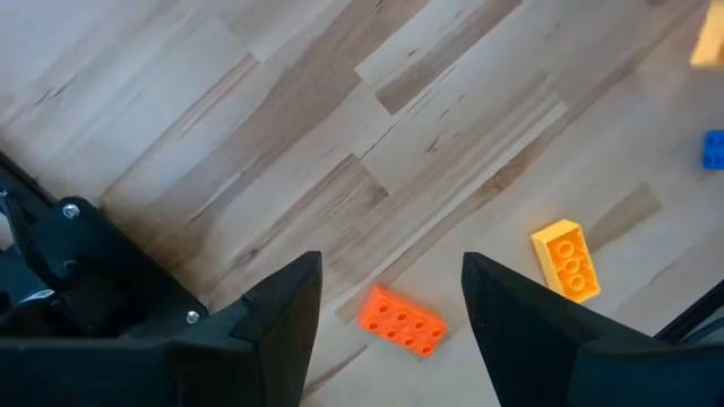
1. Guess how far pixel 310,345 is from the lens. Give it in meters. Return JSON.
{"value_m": 0.093}
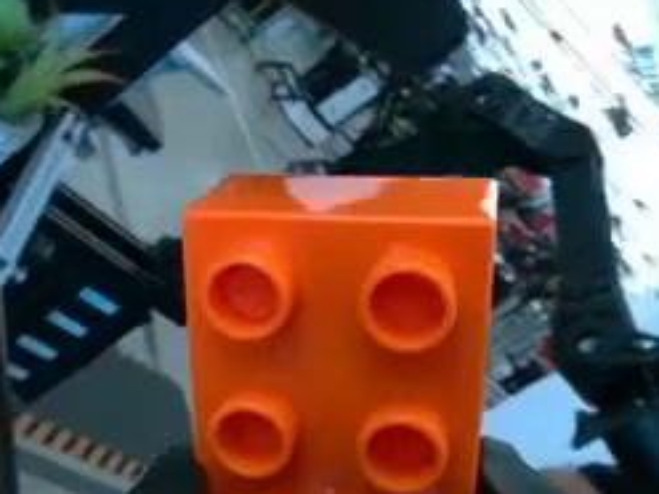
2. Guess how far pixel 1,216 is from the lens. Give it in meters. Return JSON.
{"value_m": 0.668}
